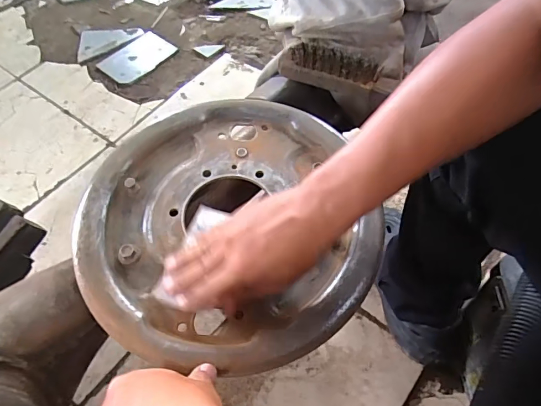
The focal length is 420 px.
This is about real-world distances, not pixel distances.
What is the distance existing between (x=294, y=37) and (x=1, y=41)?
0.986 metres

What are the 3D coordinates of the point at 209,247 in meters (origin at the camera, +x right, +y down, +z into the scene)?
(-0.053, 0.039, 0.367)

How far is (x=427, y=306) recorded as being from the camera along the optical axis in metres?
0.591

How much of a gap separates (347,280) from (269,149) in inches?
6.89

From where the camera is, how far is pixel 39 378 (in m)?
0.393

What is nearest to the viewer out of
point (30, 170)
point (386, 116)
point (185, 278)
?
point (386, 116)

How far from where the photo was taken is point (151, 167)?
0.463 metres

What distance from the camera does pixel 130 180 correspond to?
0.435m

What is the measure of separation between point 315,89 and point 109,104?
0.670 meters

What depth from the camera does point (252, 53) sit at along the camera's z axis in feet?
3.607

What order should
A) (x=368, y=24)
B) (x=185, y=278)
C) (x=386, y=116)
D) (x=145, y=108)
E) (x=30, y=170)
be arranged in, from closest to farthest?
1. (x=386, y=116)
2. (x=185, y=278)
3. (x=368, y=24)
4. (x=30, y=170)
5. (x=145, y=108)

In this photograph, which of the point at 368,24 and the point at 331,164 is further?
the point at 368,24

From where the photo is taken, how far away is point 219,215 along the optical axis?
418 mm

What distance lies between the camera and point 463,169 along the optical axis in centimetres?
38.6

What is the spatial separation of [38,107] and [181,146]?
0.728 metres

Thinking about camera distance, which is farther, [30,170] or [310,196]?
[30,170]

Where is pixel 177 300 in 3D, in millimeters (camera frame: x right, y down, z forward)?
(-83, 87, 376)

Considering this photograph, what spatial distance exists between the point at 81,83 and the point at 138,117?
0.631 feet

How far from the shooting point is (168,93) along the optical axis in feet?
3.432

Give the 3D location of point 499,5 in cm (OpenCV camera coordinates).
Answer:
(16.8, -14.5, 30.9)

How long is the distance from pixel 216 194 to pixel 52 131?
0.674m

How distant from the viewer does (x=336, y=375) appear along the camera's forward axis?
668 millimetres

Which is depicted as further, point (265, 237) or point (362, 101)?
point (362, 101)
